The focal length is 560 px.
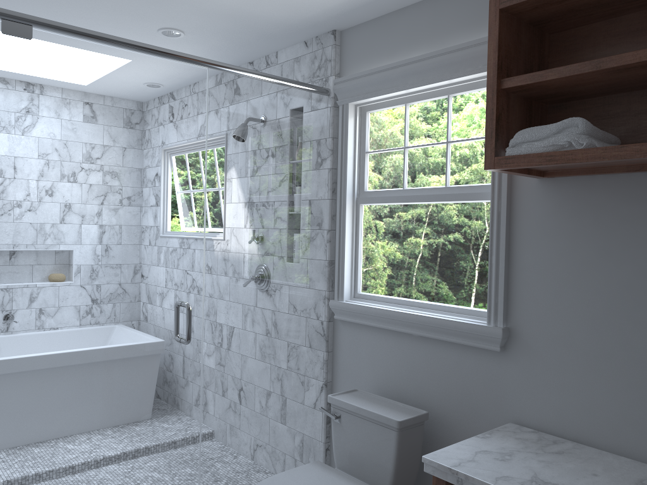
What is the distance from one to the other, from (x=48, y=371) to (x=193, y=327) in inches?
55.0

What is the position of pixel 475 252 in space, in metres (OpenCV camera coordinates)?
(3.82, 0.26, 14.09)

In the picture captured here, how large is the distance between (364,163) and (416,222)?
12.1 meters

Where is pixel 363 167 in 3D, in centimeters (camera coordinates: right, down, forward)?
(21, -39, 292)

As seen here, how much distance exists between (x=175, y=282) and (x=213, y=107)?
2247 millimetres

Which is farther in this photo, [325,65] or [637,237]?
[325,65]

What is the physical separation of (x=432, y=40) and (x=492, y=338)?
133 centimetres

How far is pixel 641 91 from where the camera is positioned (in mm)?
1827

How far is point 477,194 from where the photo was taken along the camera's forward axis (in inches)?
92.9

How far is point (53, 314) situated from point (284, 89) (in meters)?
3.64

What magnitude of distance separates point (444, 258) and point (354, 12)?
1211cm

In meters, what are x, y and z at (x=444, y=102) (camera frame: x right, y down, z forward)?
(3.28, -3.80, 15.21)

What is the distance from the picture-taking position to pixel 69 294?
5773 mm

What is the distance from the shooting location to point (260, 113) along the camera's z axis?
672 centimetres

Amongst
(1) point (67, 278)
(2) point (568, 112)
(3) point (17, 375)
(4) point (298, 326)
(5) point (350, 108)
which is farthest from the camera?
(1) point (67, 278)

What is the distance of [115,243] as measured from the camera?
20.7 ft

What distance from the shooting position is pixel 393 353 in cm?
266

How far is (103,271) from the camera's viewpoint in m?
6.08

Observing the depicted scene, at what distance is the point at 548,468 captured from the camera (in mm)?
1754

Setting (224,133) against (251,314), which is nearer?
(251,314)

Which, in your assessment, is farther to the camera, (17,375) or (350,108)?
(17,375)

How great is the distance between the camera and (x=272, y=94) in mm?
6842

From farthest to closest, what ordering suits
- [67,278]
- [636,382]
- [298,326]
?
[67,278] → [298,326] → [636,382]
